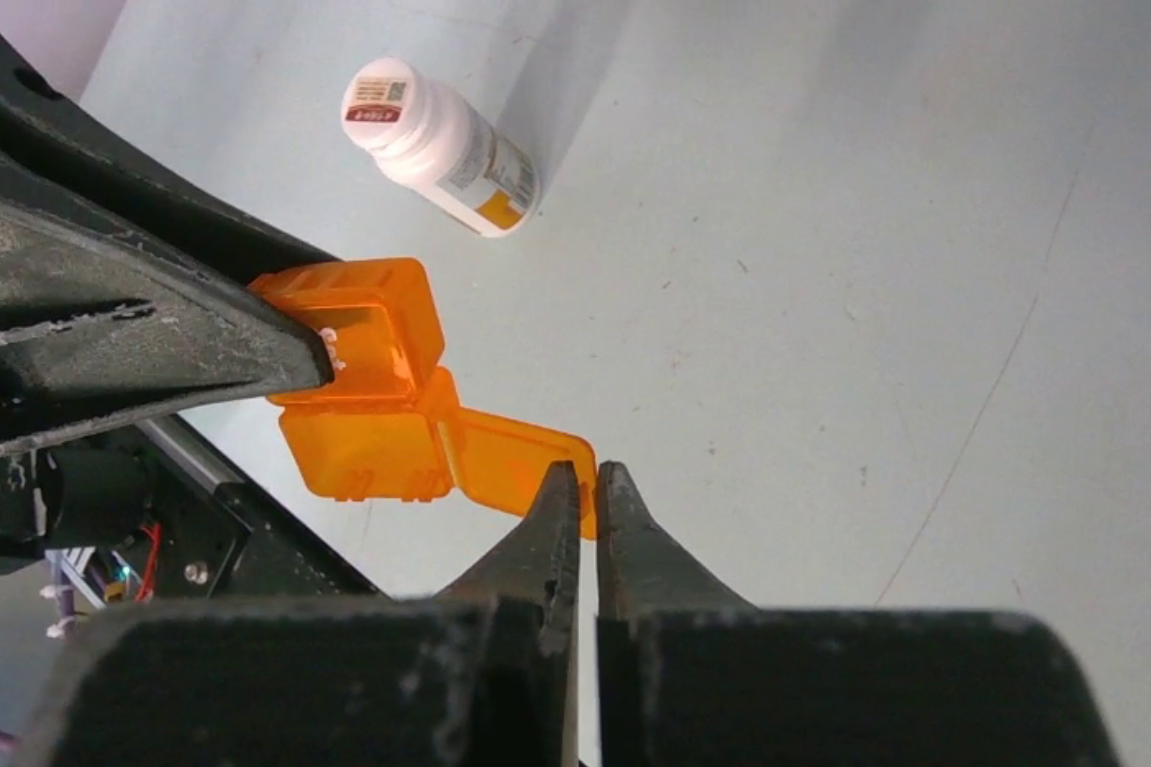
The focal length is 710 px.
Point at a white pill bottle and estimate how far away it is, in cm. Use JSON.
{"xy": [436, 146], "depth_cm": 30.6}
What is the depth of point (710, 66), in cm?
35.3
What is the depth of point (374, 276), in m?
0.149
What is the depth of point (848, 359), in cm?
31.1
